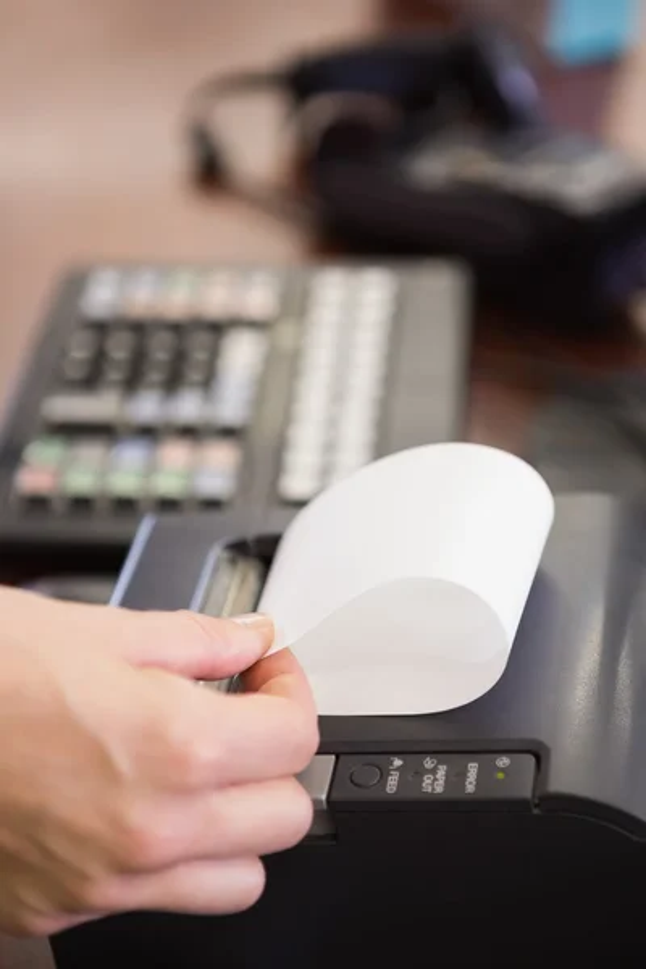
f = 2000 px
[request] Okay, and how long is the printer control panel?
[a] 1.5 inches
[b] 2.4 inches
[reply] [b] 2.4 inches
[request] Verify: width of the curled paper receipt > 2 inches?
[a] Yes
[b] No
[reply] [a] Yes
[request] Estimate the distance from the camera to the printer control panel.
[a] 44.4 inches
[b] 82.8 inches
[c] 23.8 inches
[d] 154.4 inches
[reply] [c] 23.8 inches
